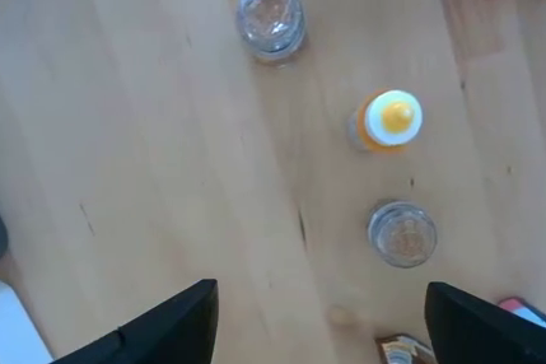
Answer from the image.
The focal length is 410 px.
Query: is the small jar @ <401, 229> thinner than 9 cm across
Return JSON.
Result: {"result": true}
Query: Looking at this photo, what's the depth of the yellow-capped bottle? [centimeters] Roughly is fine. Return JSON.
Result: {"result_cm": 20}
